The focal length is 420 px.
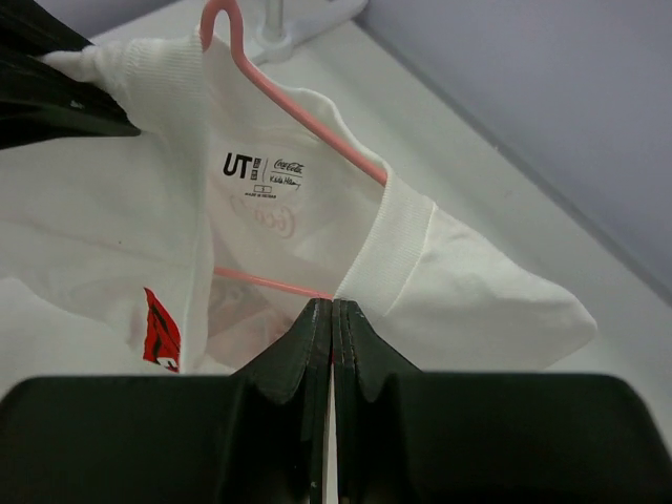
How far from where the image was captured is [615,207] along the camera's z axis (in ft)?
1.84

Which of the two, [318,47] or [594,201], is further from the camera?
[318,47]

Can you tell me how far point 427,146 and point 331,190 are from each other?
0.45 metres

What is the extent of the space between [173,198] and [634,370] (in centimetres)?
57.3

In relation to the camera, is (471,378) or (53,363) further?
(53,363)

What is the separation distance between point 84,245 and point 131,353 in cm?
28.2

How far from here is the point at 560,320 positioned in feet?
0.56

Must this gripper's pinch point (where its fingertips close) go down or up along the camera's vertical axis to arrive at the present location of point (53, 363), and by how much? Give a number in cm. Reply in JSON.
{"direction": "down", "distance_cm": 9.6}

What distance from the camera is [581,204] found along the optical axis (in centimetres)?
59.8

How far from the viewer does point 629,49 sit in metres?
0.45

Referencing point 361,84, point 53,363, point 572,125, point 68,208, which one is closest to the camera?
point 68,208

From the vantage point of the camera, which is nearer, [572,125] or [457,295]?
[457,295]

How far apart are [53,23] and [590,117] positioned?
0.58 meters

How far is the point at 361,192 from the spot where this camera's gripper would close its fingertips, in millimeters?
61

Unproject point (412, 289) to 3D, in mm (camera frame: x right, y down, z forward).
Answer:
(31, 15, 159)

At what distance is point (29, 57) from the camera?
13.1 centimetres

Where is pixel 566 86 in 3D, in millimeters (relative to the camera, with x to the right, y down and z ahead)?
(296, -207, 518)

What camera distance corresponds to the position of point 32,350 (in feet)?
1.39

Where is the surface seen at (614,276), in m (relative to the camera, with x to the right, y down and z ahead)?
(0.382, 0.036, 0.553)

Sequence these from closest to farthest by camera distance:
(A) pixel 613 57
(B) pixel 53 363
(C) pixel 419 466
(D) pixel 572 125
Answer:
1. (C) pixel 419 466
2. (B) pixel 53 363
3. (A) pixel 613 57
4. (D) pixel 572 125

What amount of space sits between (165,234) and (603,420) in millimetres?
186

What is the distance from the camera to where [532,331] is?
0.564ft

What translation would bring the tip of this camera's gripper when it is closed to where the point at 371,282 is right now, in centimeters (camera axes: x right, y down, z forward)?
(1.4, -0.9, 0.6)

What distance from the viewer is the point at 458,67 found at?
62.6cm

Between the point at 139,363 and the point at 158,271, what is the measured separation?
279 mm

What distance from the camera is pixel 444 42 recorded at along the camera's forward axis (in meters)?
0.62

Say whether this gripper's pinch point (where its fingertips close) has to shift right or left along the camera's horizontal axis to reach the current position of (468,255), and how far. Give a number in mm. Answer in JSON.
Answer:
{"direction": "right", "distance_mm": 55}
